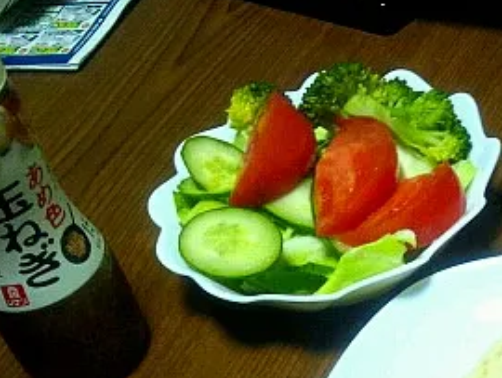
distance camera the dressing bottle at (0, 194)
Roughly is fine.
588 mm
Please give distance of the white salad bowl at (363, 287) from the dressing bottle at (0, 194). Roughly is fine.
150 mm
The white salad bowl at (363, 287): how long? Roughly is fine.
150 mm
